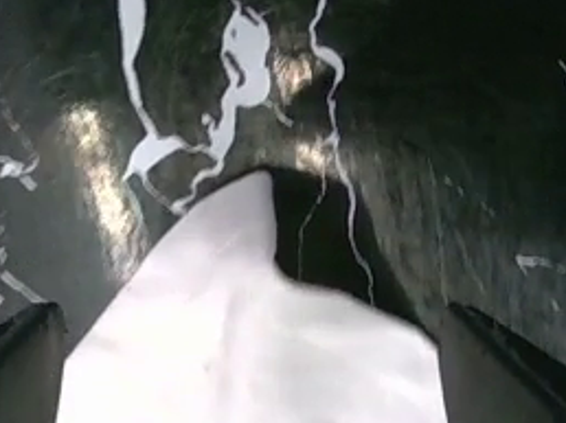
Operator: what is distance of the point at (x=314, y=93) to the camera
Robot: Estimated at 17.6 cm.
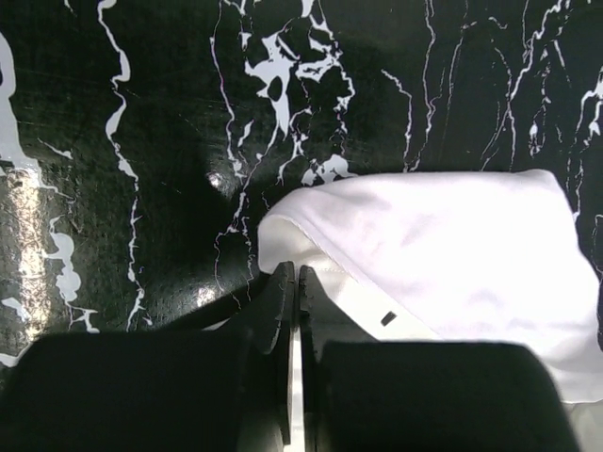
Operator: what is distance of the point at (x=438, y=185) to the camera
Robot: Estimated at 18.1 cm.
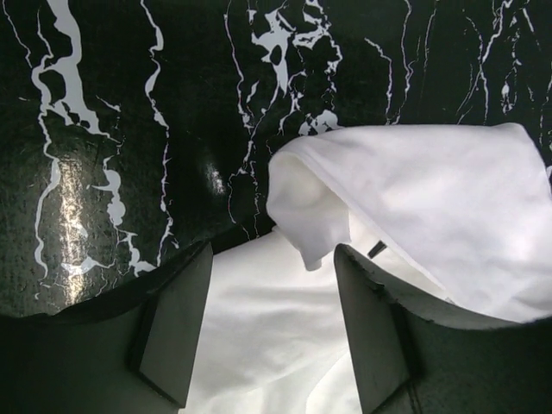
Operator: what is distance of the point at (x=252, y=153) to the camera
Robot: Estimated at 18.4 cm.
